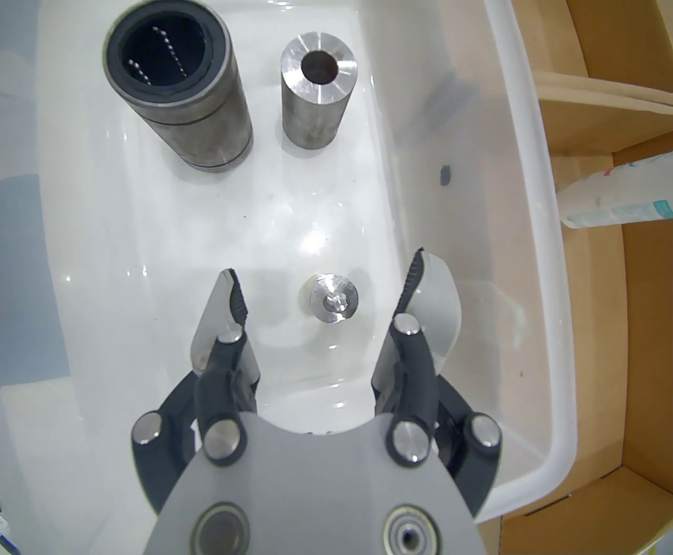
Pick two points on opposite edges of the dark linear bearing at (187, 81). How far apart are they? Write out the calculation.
Physical size ≈ 4.9 cm
Edges: (146, 122), (231, 39)
Apparent size = √((231 − 146)² + (122 − 39)²) = 119 px
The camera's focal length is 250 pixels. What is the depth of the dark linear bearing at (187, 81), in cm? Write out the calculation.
Distance = focal length × physical size ÷ apparent size = 250 × 4.9 ÷ 119 = 10.3 cm
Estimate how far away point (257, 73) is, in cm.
16.6
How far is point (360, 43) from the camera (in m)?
0.17
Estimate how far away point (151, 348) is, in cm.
15.9
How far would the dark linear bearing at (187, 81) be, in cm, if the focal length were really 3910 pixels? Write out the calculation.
Distance = focal length × physical size ÷ apparent size = 3910 × 4.9 ÷ 119 = 161.0 cm
